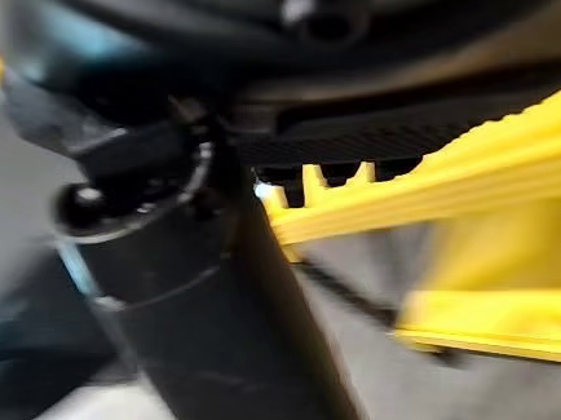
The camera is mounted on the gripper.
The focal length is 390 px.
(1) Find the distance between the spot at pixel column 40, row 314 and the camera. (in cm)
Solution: 22.7 centimeters.
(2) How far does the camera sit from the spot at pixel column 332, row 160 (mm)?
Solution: 75 millimeters.
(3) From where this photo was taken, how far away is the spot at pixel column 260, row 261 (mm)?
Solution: 61 millimeters.
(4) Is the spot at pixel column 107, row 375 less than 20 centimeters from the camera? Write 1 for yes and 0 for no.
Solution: 0
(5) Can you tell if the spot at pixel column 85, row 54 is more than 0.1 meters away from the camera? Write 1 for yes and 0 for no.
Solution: 0
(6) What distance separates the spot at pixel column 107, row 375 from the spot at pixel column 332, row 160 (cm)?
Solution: 23.7 centimeters.
